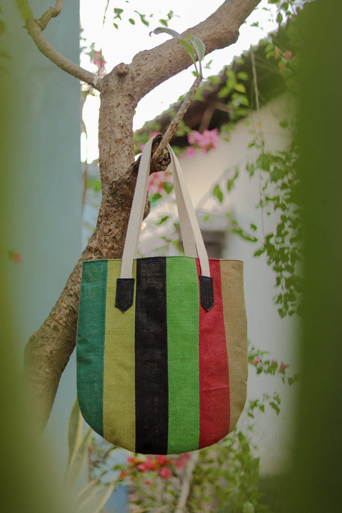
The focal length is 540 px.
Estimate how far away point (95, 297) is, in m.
1.106
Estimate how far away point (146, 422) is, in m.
1.053
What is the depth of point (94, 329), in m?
1.091
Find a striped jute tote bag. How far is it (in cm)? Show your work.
Pixel: (163, 339)
Edge pixels: (161, 452), (168, 147)
Span in the image = √((168 − 161)² + (452 − 147)²) = 305 px
Actual span ≈ 61.0 cm
Distance from the camera = focal length × actual span ÷ span in the image = 540 × 61.0 ÷ 305 = 108.0 cm
